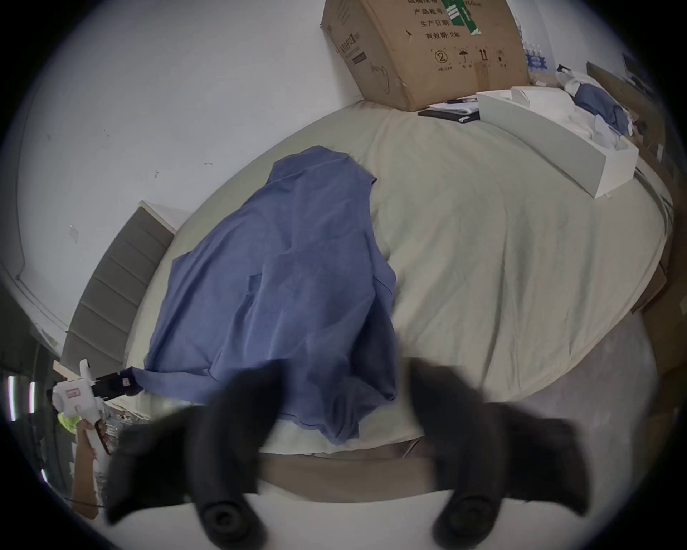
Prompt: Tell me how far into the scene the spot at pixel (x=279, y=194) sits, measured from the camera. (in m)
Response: 0.375

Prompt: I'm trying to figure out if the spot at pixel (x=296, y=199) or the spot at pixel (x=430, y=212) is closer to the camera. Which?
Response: spot at pixel (x=430, y=212)

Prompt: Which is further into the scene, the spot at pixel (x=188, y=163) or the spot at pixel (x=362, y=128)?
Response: spot at pixel (x=188, y=163)

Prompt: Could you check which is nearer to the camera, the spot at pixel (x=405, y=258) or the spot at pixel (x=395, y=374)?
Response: spot at pixel (x=395, y=374)

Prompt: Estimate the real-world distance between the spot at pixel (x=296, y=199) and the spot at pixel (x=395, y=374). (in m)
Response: 0.305

